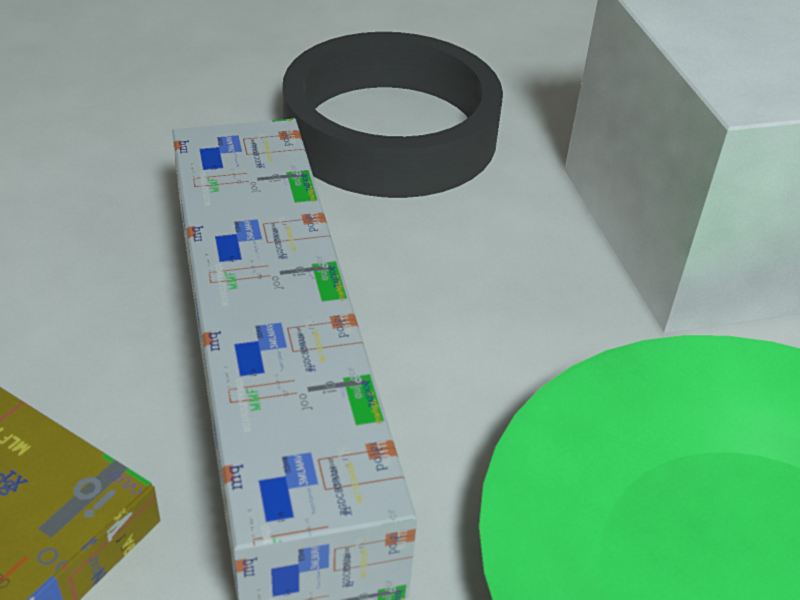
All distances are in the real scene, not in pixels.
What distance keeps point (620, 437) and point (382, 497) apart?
0.09 m

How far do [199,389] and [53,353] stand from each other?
52 millimetres

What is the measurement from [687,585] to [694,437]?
0.05m

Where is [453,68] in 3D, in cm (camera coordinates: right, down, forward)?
(2.4, -10.3, 46.4)

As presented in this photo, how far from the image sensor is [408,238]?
403mm

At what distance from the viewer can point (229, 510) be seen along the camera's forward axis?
0.26 m

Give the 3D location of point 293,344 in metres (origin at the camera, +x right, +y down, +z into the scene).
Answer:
(-0.031, 0.013, 0.304)

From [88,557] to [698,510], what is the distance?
0.17 meters

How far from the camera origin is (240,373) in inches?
11.58

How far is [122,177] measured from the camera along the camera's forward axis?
0.42 meters

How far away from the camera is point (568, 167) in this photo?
436 mm

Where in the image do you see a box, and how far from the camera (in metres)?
(288, 376), 0.294 metres

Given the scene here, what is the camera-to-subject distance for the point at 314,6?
538 mm

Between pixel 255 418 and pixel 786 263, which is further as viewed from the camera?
pixel 786 263

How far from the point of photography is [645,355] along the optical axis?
33.6 centimetres

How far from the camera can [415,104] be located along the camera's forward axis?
474mm

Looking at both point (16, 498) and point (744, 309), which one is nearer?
point (16, 498)

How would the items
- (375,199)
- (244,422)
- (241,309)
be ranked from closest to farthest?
(244,422) → (241,309) → (375,199)
